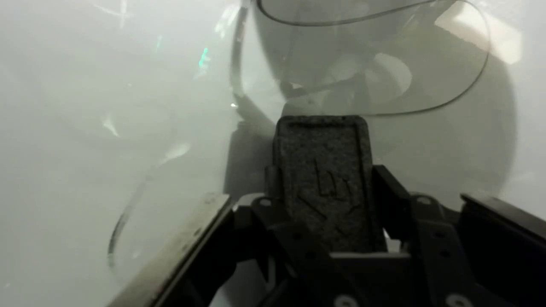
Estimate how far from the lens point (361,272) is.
~9.0 cm
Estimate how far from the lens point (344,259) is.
~9.5 cm
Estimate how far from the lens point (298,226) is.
~10.0 cm
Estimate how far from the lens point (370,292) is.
~8.3 cm
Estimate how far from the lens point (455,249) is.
~9.1 cm
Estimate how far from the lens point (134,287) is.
~8.1 cm
